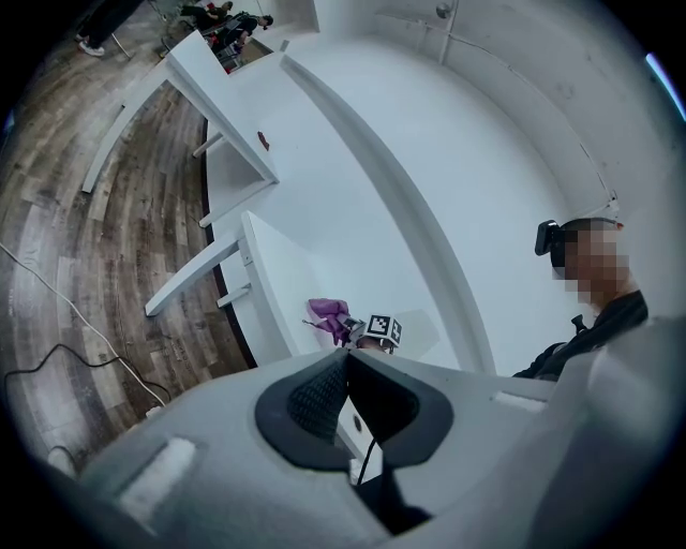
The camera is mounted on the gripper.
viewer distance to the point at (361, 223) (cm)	95.4
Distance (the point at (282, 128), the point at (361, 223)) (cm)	114.4
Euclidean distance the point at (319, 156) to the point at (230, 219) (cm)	79.7
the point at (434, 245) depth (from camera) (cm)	88.7
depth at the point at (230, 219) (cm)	102.8
